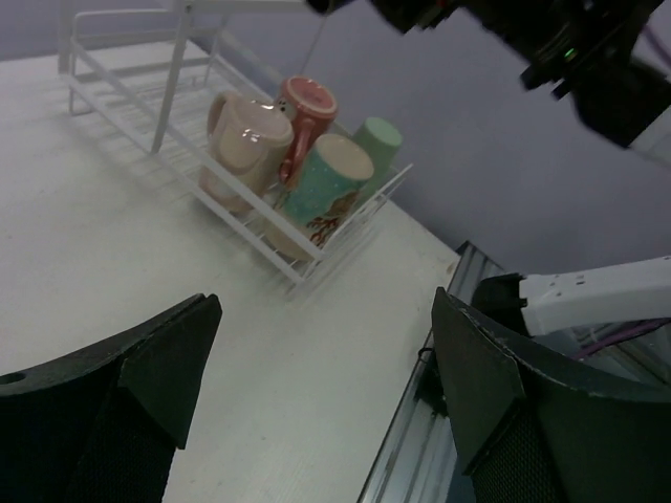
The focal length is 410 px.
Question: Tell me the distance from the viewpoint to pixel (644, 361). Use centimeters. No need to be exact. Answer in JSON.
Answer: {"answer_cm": 87}

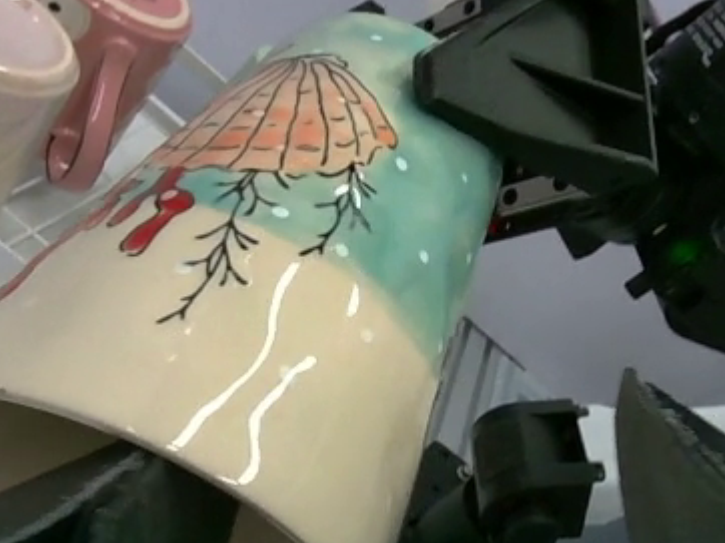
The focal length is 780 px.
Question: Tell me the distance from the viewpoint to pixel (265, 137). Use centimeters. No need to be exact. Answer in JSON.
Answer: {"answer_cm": 15}

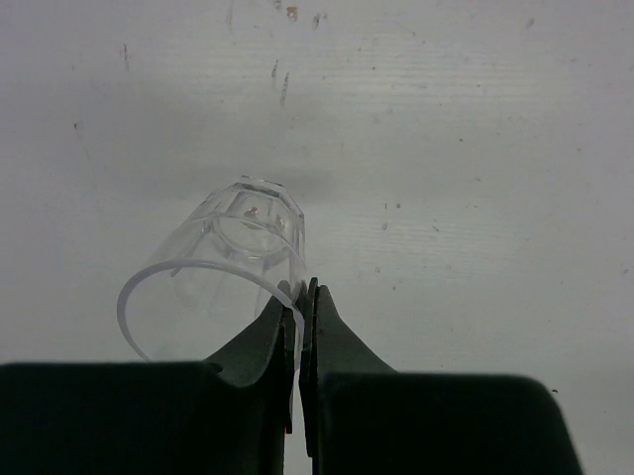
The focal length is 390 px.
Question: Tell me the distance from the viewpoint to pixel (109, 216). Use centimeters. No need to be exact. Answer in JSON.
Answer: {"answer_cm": 25}

